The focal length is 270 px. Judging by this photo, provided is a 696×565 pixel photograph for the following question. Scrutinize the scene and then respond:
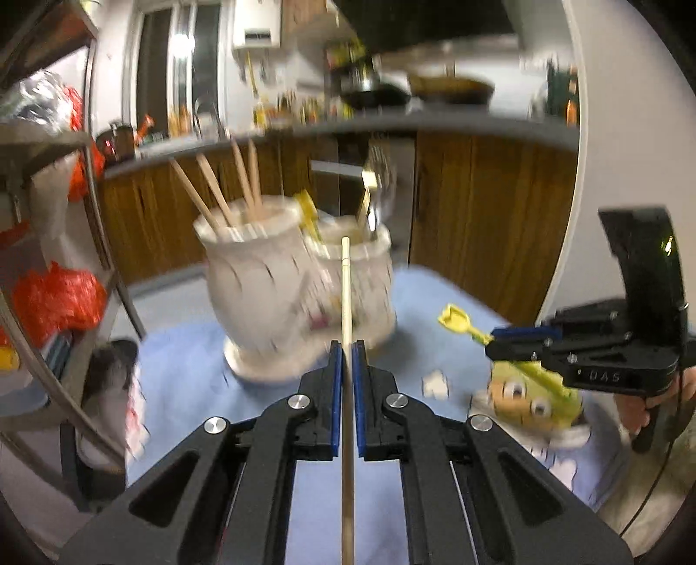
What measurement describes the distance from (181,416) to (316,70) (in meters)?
2.130

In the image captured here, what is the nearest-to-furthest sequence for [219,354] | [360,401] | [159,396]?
[360,401] → [159,396] → [219,354]

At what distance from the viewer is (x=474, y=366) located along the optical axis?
249mm

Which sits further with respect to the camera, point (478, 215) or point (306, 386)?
point (478, 215)

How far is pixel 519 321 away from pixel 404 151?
20.24 inches

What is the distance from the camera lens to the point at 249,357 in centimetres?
23.4

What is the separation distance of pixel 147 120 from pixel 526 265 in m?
2.323

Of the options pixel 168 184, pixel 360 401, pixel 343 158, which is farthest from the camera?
pixel 168 184

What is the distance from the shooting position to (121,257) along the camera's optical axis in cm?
112.6

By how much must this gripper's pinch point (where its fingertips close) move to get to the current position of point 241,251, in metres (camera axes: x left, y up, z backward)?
(0.069, 0.057, -0.039)

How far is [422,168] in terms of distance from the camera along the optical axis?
2.015ft

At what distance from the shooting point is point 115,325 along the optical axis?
1.056 metres

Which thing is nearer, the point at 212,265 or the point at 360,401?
the point at 360,401

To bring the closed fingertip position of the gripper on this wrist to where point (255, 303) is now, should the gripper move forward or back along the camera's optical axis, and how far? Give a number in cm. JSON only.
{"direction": "forward", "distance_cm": 5.3}

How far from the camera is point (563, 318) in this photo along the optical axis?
15.8 cm

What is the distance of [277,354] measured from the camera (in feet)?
0.725

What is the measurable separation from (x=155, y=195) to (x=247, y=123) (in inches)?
36.75

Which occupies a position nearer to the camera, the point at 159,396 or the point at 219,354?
the point at 159,396

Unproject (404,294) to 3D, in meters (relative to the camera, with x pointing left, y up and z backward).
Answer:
(-0.084, -0.013, -0.368)

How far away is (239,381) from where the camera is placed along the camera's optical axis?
0.232 meters

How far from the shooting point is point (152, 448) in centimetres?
15.0

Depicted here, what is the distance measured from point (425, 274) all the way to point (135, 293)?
5.337 feet

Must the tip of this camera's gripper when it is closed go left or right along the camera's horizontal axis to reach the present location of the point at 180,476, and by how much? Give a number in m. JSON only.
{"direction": "left", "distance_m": 0.042}

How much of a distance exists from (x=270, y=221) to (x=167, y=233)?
1400 millimetres

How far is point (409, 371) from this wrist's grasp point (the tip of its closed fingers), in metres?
0.147

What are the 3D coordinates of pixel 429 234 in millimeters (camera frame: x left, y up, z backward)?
(-223, 131, -668)

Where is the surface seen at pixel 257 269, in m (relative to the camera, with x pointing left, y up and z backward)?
(0.060, 0.011, -0.177)
